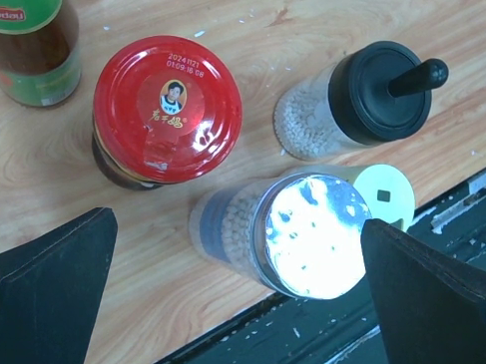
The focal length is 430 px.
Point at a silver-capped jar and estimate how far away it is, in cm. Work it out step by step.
Position in the image: (275, 227)
Endpoints: (272, 287), (286, 176)
Size in the image = √((286 - 272)² + (287 - 176)²) = 112 px
Physical size ≈ 5.0 cm
Depth = focal length × physical size / size in the image = 430 × 5.0 / 112 = 19.2 cm
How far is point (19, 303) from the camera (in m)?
0.087
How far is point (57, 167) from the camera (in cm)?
29.7
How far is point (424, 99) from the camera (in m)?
0.268
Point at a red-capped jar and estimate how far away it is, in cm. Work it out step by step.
Position in the image: (167, 105)
Endpoints: (94, 113), (241, 113)
Size in the image = 241 - 94 = 147 px
Physical size ≈ 6.4 cm
Depth = focal length × physical size / size in the image = 430 × 6.4 / 147 = 18.7 cm
